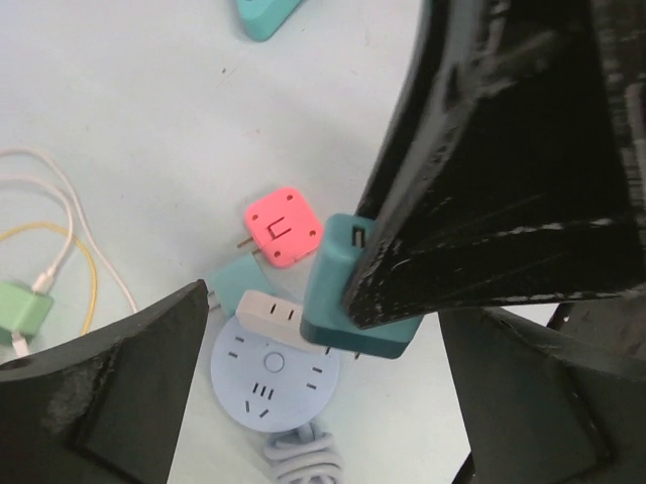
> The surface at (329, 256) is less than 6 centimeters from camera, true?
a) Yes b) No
b
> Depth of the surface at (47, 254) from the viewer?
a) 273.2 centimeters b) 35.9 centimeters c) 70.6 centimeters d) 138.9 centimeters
b
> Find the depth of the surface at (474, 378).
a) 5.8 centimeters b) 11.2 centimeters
b
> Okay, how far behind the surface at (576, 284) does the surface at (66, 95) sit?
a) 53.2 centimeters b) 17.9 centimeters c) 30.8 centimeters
c
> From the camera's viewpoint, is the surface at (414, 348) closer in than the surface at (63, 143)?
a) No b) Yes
b
